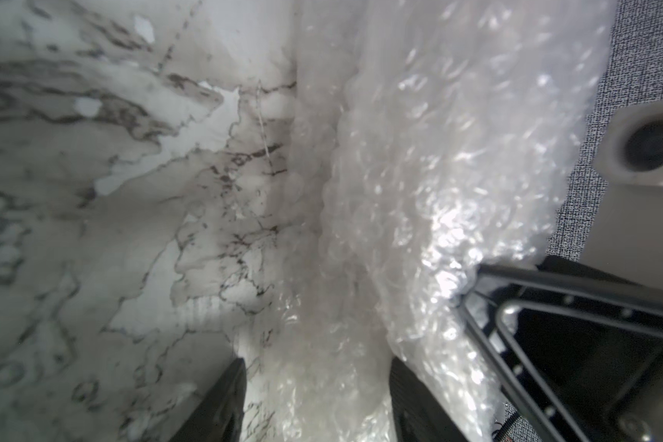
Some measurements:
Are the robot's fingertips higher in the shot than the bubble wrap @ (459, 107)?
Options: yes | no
no
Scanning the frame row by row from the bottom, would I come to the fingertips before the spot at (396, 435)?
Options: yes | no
no
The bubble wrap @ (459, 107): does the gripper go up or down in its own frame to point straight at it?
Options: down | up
up
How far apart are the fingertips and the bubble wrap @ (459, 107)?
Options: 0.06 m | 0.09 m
0.09 m
